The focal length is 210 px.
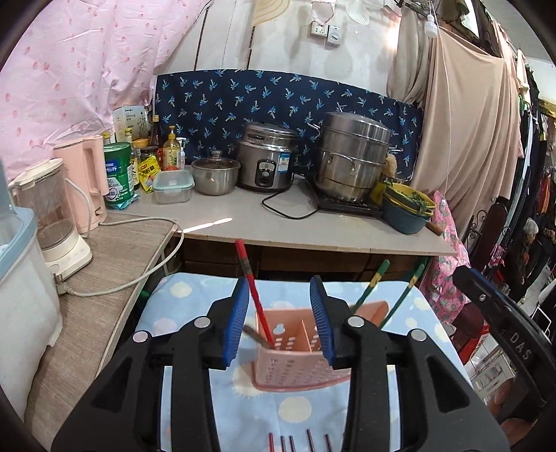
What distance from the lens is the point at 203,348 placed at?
0.065 metres

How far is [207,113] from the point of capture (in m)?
0.919

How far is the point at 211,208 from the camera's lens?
680mm

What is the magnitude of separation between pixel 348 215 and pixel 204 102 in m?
0.855

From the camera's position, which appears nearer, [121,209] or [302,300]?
[302,300]

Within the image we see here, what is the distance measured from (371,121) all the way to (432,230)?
1.912 feet

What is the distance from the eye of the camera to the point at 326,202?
30.57 inches

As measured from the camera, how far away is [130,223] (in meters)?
0.478

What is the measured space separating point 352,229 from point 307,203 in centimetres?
20.9

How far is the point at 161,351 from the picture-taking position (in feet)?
0.202

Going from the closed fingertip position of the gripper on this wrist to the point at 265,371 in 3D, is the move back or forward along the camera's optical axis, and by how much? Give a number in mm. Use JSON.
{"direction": "forward", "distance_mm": 94}

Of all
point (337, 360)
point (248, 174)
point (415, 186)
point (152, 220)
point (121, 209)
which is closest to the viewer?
point (337, 360)

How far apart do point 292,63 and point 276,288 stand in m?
1.079

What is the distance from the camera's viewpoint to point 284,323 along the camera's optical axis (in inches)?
10.11

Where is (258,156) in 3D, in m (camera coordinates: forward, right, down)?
(0.762, -0.074, -0.256)

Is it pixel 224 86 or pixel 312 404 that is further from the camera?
pixel 224 86

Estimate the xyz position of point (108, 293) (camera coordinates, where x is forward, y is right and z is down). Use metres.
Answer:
(0.282, -0.308, 0.124)

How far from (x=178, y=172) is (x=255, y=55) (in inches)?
29.11

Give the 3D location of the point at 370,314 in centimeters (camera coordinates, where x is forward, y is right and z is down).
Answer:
(27.9, 13.7, 13.3)

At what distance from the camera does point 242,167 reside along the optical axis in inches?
31.93

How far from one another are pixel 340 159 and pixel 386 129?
22.4 cm

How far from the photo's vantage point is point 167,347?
0.064m

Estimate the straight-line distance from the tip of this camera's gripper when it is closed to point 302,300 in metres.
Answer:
0.347

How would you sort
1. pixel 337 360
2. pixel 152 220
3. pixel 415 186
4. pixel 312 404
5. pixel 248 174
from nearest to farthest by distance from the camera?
pixel 337 360 < pixel 312 404 < pixel 152 220 < pixel 248 174 < pixel 415 186

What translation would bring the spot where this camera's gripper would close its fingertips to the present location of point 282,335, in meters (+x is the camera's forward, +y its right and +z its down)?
(0.141, 0.006, 0.120)

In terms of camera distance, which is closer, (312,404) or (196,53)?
(312,404)

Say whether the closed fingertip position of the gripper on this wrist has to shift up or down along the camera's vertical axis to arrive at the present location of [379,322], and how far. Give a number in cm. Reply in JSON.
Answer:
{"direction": "down", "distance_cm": 11.1}
